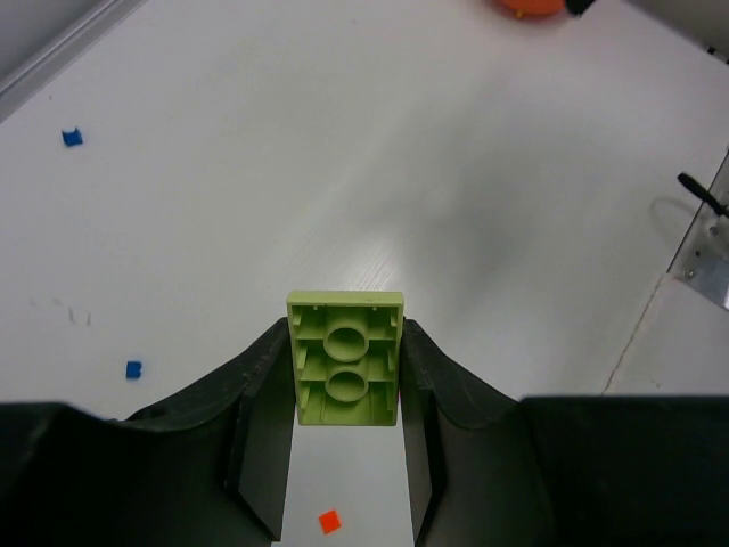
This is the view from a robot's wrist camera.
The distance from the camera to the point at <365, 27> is 0.57 metres.
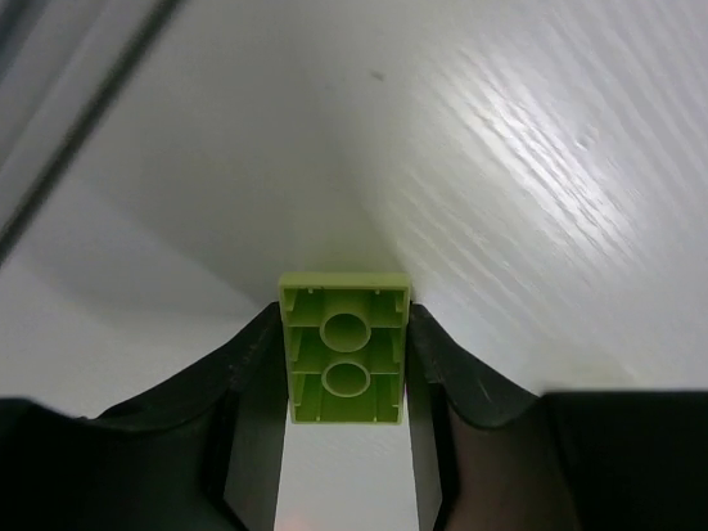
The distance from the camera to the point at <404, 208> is 0.13 metres.
